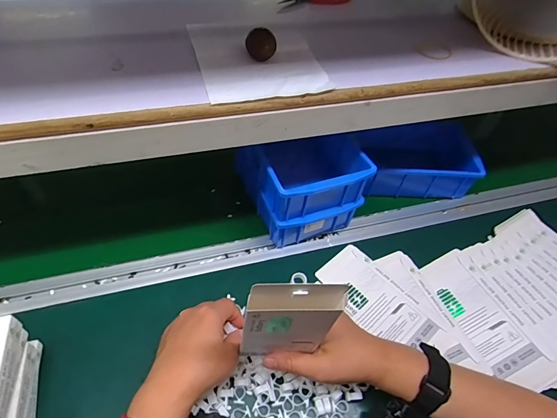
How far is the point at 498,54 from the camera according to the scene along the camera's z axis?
18.24 inches

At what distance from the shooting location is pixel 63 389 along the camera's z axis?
402 millimetres

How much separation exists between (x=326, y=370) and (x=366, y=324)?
4.49 inches

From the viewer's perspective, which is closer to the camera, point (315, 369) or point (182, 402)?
point (182, 402)

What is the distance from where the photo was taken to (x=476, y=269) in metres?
0.494

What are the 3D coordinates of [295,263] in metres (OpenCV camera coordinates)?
(0.022, 0.073, 0.490)

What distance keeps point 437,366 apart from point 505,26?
42.0 cm

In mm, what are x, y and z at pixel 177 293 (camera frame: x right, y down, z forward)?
(-129, 108, 468)

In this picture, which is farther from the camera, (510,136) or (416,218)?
(510,136)

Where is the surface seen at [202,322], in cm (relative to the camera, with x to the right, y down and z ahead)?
(-7.4, 11.1, 35.8)

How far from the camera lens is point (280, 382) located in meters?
0.398

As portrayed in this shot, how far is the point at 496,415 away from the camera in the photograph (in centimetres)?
34.8

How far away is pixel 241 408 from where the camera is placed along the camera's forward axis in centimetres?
38.1

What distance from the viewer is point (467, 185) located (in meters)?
0.606

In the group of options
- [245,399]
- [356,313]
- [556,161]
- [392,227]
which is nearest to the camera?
[245,399]

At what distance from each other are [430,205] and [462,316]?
0.198 meters

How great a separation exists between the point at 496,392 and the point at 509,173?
2.759 ft

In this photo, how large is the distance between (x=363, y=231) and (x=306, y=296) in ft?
0.984

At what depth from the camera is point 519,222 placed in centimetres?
54.9

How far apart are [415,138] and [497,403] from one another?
1.370ft

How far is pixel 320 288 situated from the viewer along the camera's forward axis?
285 millimetres

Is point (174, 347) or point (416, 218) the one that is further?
point (416, 218)

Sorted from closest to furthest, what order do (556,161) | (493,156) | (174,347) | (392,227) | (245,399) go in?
(174,347), (245,399), (392,227), (556,161), (493,156)
